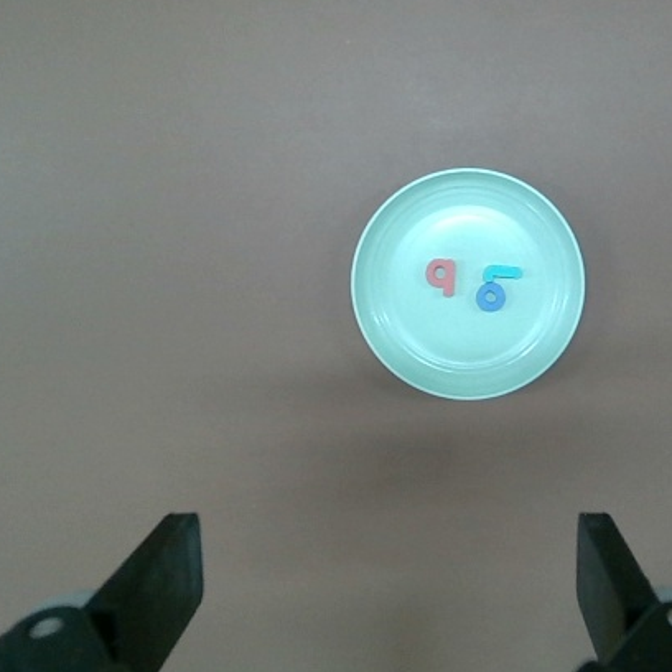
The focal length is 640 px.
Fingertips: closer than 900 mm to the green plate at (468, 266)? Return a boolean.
True
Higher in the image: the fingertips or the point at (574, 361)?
The point at (574, 361)
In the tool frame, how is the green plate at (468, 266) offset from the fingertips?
42 mm to the right / 44 mm up / 400 mm forward
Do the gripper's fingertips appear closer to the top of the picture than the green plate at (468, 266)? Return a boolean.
False
